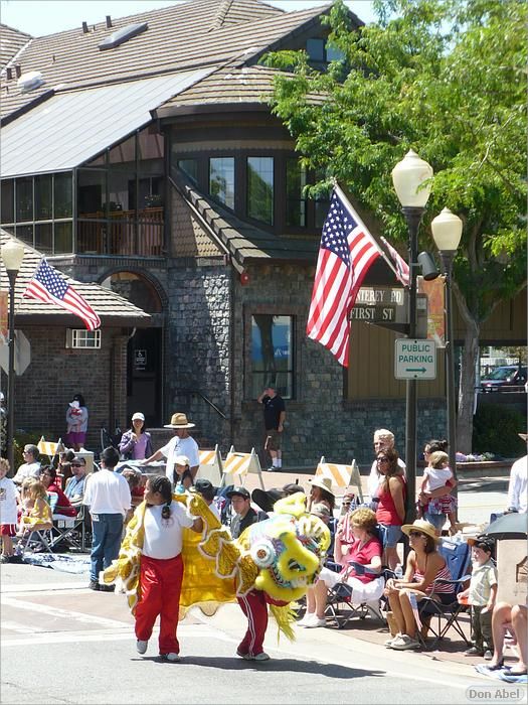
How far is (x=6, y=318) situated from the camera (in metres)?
21.2

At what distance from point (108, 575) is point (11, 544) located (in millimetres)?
6151

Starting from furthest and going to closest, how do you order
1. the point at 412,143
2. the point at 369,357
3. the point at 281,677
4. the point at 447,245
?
the point at 369,357
the point at 412,143
the point at 447,245
the point at 281,677

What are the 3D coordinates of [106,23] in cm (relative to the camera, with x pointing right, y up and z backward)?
(-495, 1029, -4219)

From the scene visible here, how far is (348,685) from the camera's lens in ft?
33.0

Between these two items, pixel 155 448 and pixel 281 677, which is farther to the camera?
pixel 155 448

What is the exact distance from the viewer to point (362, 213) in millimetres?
29344

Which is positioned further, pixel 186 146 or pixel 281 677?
pixel 186 146

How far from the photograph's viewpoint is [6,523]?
16.5 m

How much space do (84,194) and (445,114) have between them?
43.2ft

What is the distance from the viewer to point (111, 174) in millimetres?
30031

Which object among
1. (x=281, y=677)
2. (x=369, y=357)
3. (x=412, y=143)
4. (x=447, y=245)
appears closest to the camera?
(x=281, y=677)

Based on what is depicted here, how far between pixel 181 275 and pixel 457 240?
14.8 metres

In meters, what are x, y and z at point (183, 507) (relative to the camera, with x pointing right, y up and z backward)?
(-0.65, -1.26, -10.95)

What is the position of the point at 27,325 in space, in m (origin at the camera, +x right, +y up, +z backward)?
(-4.79, 0.54, -27.25)

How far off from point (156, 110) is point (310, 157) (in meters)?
3.83

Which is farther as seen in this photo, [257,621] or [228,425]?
[228,425]

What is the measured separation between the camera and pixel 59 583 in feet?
49.9

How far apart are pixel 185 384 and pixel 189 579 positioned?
752 inches

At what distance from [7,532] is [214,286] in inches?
531

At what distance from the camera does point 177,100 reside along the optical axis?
30.2 meters

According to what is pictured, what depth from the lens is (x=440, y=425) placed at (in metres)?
32.6

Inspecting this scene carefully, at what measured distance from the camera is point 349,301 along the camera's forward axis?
1446cm
